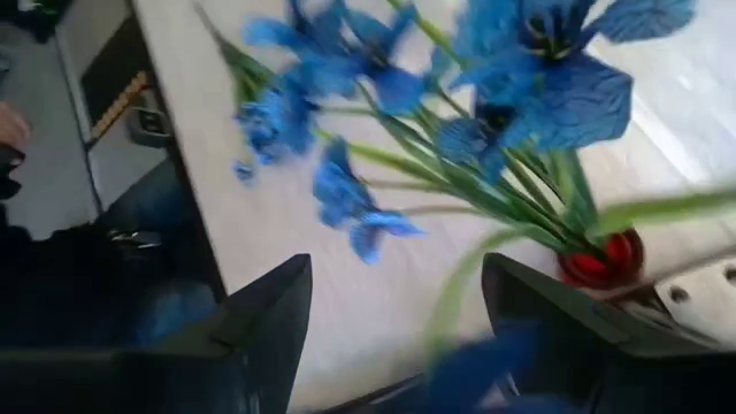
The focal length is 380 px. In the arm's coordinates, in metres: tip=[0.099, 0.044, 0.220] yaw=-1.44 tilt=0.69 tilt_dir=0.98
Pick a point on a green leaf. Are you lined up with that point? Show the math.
Green leaf: pixel (627, 214)
Going straight down, the gripper lands at: (529, 250)
Error right in the image ≈ 0.068 m
Error up in the image ≈ 0.027 m
Image right, in the arm's axes = (cos(yaw), sin(yaw)) = (cos(-1.44), sin(-1.44)) = (0.130, -0.991)
Image up, in the arm's axes = (-sin(yaw), cos(yaw)) = (0.991, 0.130)
Move = error right · image right + error up · image up = 0.068 · (0.130, -0.991) + 0.027 · (0.991, 0.130) = (0.036, -0.064) m
Goal = tip + move = (0.099, 0.044) + (0.036, -0.064) = (0.135, -0.020) m
Length of the move = √(0.036² + (-0.064)²) = 0.073 m
Lined up (within 0.02 m)? 0.073 ≥ 0.02, so no
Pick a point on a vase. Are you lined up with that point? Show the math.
Vase: pixel (596, 275)
Going straight down, the gripper lands at: (529, 250)
Error right in the image ≈ 0.047 m
Error up in the image ≈ -0.018 m
Image right, in the arm's axes = (cos(yaw), sin(yaw)) = (cos(-1.44), sin(-1.44)) = (0.130, -0.991)
Image up, in the arm's axes = (-sin(yaw), cos(yaw)) = (0.991, 0.130)
Move = error right · image right + error up · image up = 0.047 · (0.130, -0.991) + (-0.018) · (0.991, 0.130) = (-0.012, -0.049) m
Goal = tip + move = (0.099, 0.044) + (-0.012, -0.049) = (0.087, -0.005) m
Length of the move = √((-0.012)² + (-0.049)²) = 0.050 m
Lined up (within 0.02 m)? 0.050 ≥ 0.02, so no
